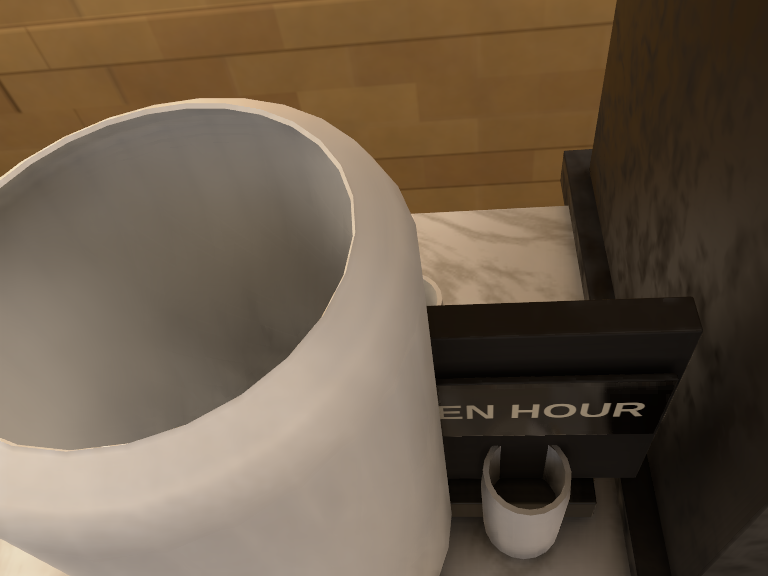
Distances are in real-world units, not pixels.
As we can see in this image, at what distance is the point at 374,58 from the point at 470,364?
126.7 centimetres

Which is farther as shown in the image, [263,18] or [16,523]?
[263,18]

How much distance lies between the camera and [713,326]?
0.49m

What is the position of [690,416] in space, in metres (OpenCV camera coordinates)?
(0.249, 0.104, 0.546)

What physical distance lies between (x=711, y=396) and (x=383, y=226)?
0.30m

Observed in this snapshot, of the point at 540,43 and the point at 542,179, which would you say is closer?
the point at 540,43

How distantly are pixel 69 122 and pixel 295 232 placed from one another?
1.52m

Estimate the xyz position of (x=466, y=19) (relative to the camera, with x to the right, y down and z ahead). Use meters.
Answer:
(0.186, -0.604, 1.516)

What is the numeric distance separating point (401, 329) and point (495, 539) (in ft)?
1.33

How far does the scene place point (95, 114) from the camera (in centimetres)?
177.8

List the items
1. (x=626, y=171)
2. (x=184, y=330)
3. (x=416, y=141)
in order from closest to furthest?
(x=184, y=330)
(x=626, y=171)
(x=416, y=141)

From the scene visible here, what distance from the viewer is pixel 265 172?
0.51m

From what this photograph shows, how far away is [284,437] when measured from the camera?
0.30 m

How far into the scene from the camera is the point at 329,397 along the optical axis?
30.6 centimetres

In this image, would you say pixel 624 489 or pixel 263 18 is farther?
pixel 263 18

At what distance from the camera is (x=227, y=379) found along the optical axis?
2.352ft

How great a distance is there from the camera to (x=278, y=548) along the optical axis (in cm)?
34.9

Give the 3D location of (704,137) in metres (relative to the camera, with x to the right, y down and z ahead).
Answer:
(0.233, -0.110, 0.491)

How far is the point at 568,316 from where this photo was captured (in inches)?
18.45

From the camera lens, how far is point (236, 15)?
153.2 centimetres

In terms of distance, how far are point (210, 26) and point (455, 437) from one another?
1.30 m

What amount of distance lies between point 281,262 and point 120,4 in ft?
4.02

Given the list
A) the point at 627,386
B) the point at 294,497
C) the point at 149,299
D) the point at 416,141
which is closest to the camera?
the point at 294,497
